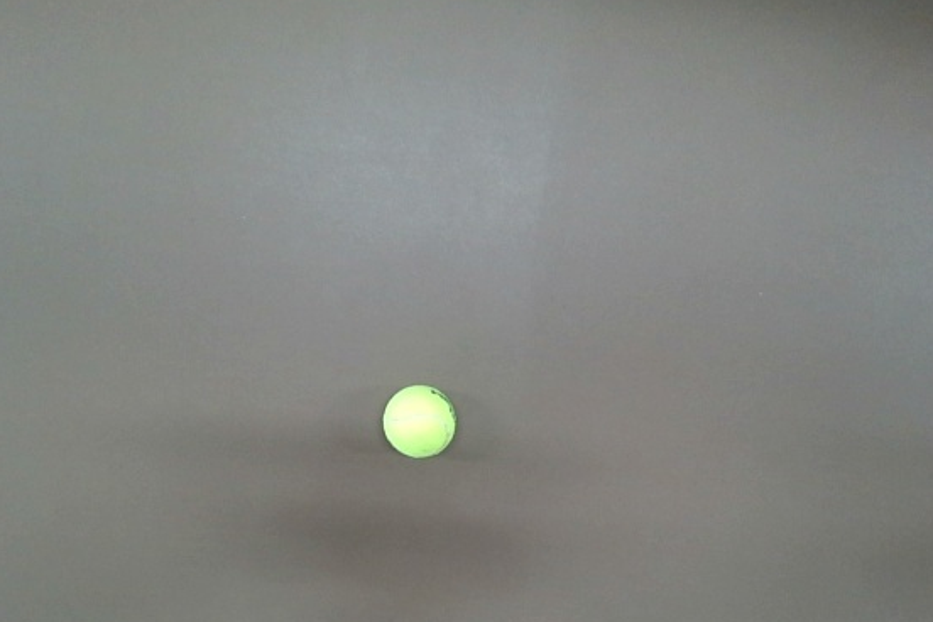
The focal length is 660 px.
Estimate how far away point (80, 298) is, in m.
0.599
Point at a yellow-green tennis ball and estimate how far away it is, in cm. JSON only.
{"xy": [418, 416], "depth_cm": 58.2}
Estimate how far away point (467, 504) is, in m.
0.648
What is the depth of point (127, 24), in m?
0.560
